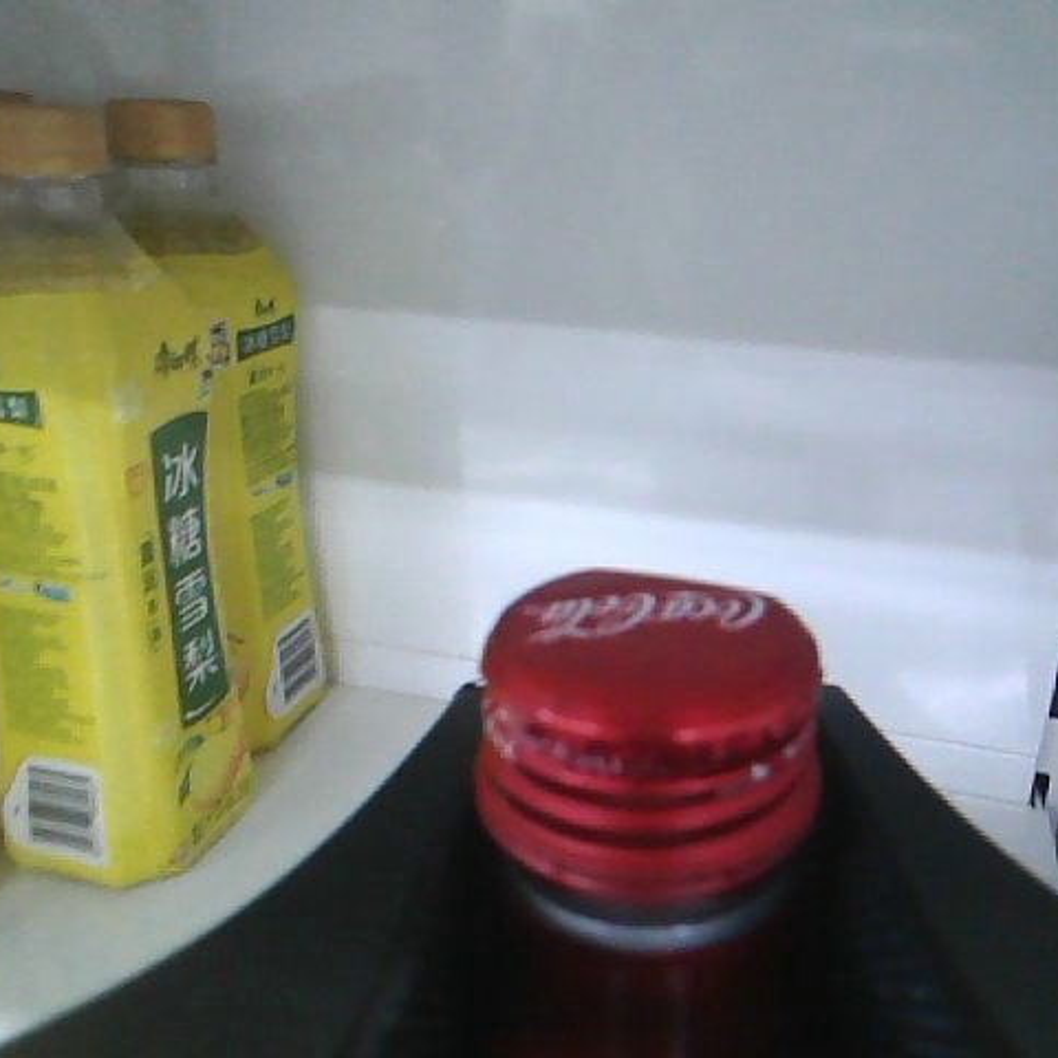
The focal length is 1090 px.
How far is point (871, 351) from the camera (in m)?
0.35
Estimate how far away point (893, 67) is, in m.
0.32
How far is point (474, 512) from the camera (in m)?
0.40
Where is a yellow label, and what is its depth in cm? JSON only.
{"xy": [73, 406], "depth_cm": 27.4}
